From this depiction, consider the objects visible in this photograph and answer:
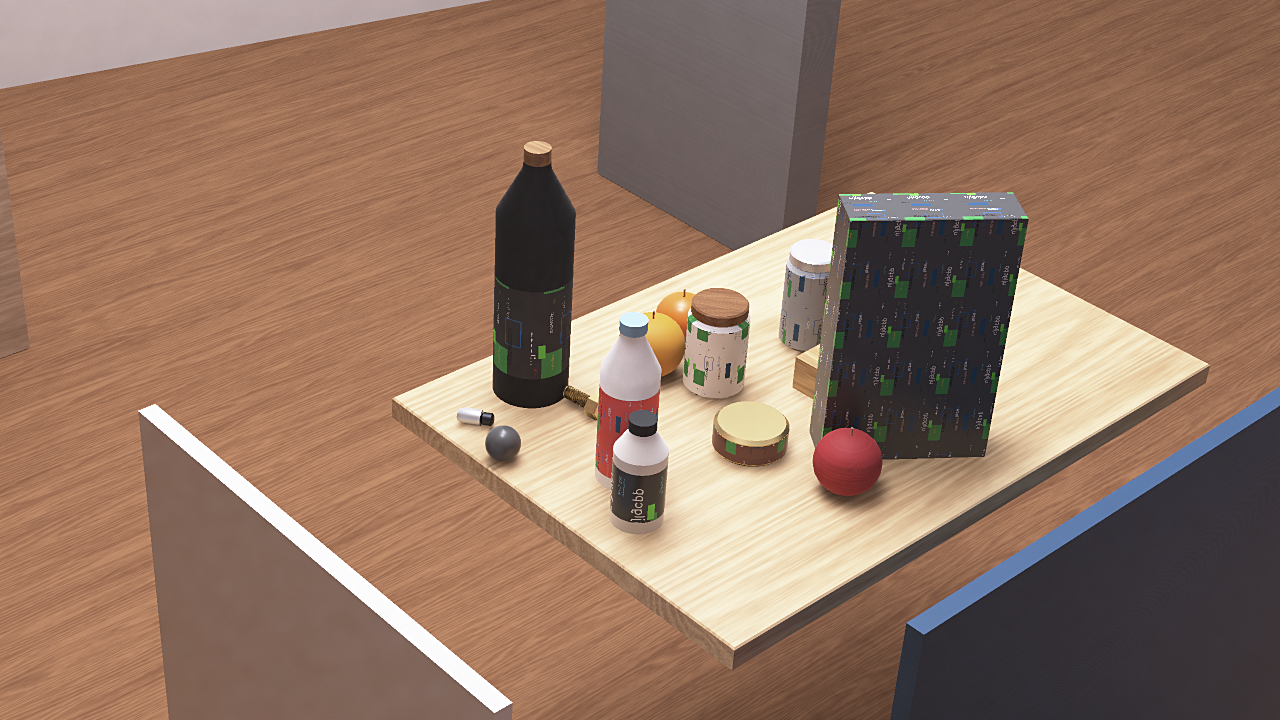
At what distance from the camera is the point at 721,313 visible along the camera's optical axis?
7.397ft

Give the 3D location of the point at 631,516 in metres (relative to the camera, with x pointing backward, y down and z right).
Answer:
(-2.081, 0.164, -0.009)

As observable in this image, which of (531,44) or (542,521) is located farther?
(531,44)

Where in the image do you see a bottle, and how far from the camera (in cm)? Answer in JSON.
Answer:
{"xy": [639, 476], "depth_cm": 205.2}

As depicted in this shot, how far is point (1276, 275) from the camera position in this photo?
3.991m

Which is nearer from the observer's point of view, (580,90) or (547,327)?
(547,327)

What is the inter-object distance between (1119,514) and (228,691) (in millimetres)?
944

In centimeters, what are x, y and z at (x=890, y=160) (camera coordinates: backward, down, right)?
(-432.1, -43.3, 54.3)

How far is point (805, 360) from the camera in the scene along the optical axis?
231.5cm

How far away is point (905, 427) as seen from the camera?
220.9 centimetres

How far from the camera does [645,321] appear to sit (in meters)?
2.069

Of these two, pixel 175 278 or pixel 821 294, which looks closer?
pixel 821 294

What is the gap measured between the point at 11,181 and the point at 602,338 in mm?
2054

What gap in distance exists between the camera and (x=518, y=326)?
2.219m

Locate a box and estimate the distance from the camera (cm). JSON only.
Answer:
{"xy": [918, 319], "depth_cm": 213.1}

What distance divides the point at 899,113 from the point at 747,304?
2346 millimetres

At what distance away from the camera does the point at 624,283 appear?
382.3cm

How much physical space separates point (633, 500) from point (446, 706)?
1.263 ft

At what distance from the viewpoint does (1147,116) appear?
458.0cm
